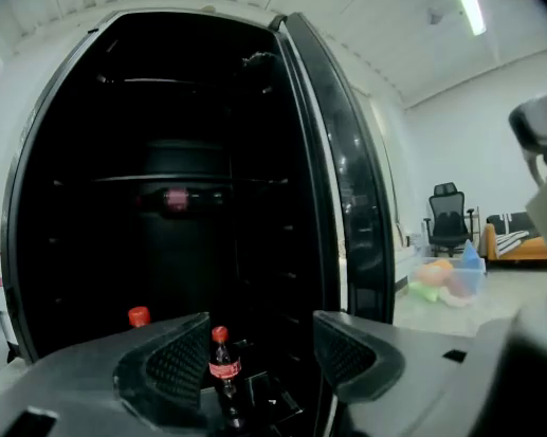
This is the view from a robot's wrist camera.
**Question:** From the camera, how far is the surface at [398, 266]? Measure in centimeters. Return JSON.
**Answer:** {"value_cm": 128.2}

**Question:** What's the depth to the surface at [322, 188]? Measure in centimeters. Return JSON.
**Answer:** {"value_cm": 19.2}

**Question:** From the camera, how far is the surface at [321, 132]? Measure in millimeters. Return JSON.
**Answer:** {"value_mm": 196}

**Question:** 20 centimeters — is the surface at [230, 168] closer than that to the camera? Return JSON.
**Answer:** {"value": false}

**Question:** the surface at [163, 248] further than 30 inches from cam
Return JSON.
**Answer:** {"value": false}

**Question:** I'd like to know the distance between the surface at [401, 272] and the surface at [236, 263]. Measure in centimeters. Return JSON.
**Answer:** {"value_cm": 169.0}

